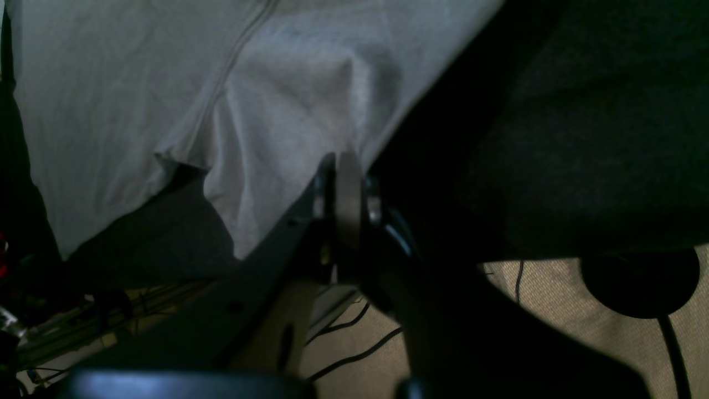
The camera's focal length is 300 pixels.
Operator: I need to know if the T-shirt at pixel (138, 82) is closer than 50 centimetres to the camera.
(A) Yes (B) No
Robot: A
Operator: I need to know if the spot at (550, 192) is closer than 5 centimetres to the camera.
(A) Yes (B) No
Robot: B
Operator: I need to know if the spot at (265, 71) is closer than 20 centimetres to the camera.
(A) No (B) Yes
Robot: B
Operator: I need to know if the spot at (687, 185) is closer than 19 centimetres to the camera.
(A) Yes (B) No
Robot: A
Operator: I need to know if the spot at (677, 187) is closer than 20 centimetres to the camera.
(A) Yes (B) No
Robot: A
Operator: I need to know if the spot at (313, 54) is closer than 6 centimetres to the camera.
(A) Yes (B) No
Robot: B
